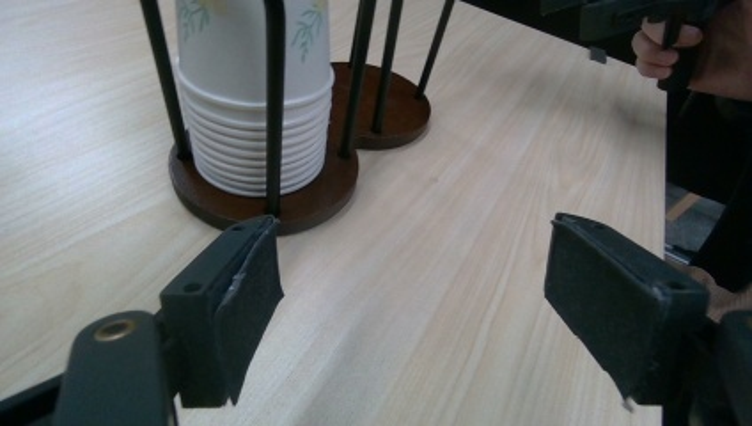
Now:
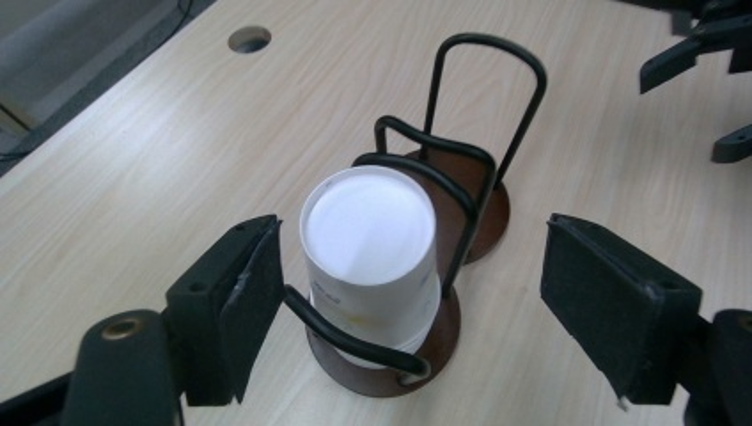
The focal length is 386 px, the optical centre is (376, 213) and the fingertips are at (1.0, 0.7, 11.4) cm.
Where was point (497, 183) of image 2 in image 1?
[419, 94]
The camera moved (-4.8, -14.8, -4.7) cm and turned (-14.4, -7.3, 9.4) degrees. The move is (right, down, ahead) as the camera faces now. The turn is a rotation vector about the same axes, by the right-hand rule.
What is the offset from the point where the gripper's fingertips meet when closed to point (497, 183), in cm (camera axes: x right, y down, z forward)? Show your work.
In image 1: (419, 94)
Lens distortion: small
With the camera's turn undone = (419, 94) rotated by (14.4, 7.3, -9.4) degrees = (446, -39)
Parallax in y = -39 - 183 = -222 px
Pixels from centre = -39 - 213 = -252 px
Depth = (focal length · move down - pixels from centre · move ahead) / parallax = (386 · (-14.8) - (-252) · (-4.7)) / (-222) = (-5712.8 - 1184.4) / (-222) = -6897.2 / (-222) = 31.1 cm
Right of the camera = (x - centre x) · depth / focal length = (497 - 376) · 31.1 / 386 = 9.7 cm
Down from the camera = (y - centre y) · depth / focal length = (183 - 213) · 31.1 / 386 = -2.4 cm
Offset = (right, down, depth) - fingertips = (9.7, -2.4, 31.1) - (1.0, 0.7, 11.4) = (8.7, -3.1, 19.7) cm
Would closing now pinch that exact spot? no
